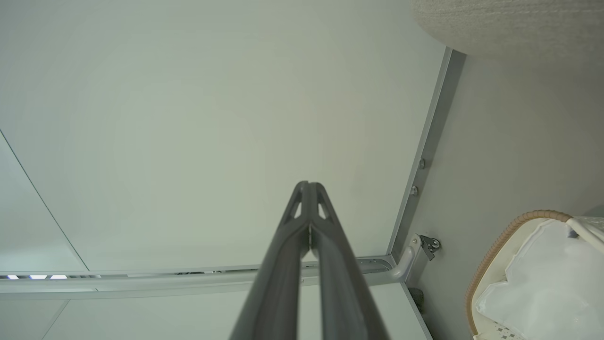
point (483, 44) camera distance:
22.0cm
camera-to-point (380, 245) distance:
89.0cm
point (232, 227) distance from lens:
77.3cm
spatial distance point (483, 44) to point (259, 84):
45.7cm
